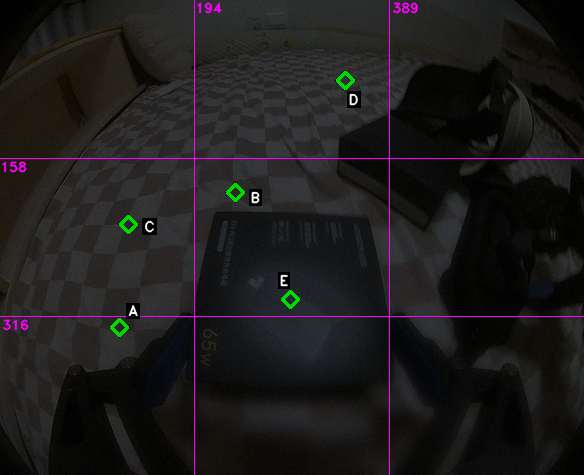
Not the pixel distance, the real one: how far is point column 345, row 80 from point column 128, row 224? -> ~50.3cm
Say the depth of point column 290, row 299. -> ~9.6cm
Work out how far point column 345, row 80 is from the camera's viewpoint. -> ~38.8cm
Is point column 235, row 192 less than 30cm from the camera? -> yes
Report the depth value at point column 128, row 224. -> ~18.4cm
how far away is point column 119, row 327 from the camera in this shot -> ~12.8cm
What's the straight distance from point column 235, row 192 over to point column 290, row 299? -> ~14.4cm
